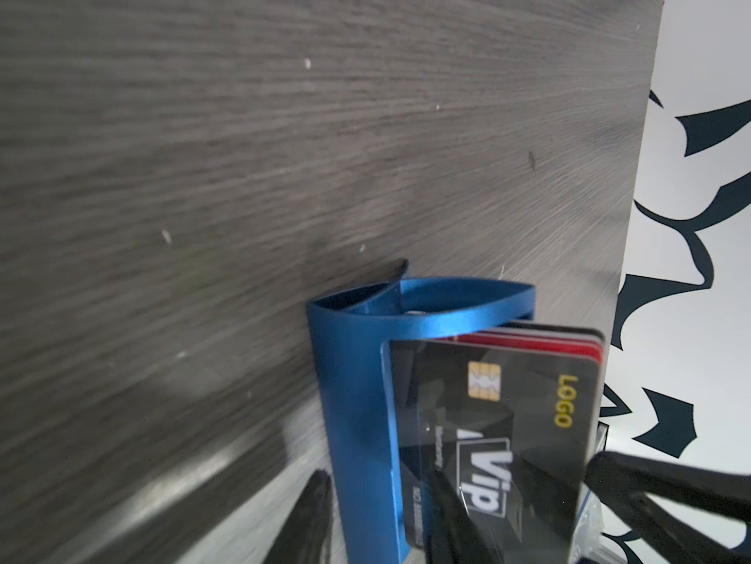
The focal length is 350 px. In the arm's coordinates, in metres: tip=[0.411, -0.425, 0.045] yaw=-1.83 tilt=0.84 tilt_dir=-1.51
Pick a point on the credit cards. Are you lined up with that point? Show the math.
Credit cards: pixel (499, 407)
Where the gripper would land if it went straight down: (351, 484)
Gap right in the picture ≈ 0.024 m
Gap up in the picture ≈ 0.025 m
Picture right, in the arm's axes = (cos(yaw), sin(yaw)) = (cos(-1.83), sin(-1.83)) = (-0.256, -0.967)
Picture up, in the arm's axes = (-sin(yaw), cos(yaw)) = (0.967, -0.256)
Move = gap right × picture right + gap up × picture up = 0.024 × (-0.256, -0.967) + 0.025 × (0.967, -0.256) = (0.018, -0.030) m
Target = tip + move = (0.411, -0.425) + (0.018, -0.030) = (0.429, -0.455) m
Length of the move = √(0.018² + (-0.030)²) = 0.035 m
Lined up (within 0.02 m)? 0.035 ≥ 0.02, so no
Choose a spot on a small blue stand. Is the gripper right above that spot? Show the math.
Small blue stand: pixel (350, 401)
Where the gripper would land if it went straight down: (351, 484)
Gap right in the picture ≈ -0.001 m
Gap up in the picture ≈ 0.026 m
Picture right, in the arm's axes = (cos(yaw), sin(yaw)) = (cos(-1.83), sin(-1.83)) = (-0.256, -0.967)
Picture up, in the arm's axes = (-sin(yaw), cos(yaw)) = (0.967, -0.256)
Move = gap right × picture right + gap up × picture up = -0.001 × (-0.256, -0.967) + 0.026 × (0.967, -0.256) = (0.025, -0.006) m
Target = tip + move = (0.411, -0.425) + (0.025, -0.006) = (0.436, -0.431) m
Length of the move = √(0.025² + (-0.006)²) = 0.026 m
Lined up (within 0.02 m)? 0.026 ≥ 0.02, so no
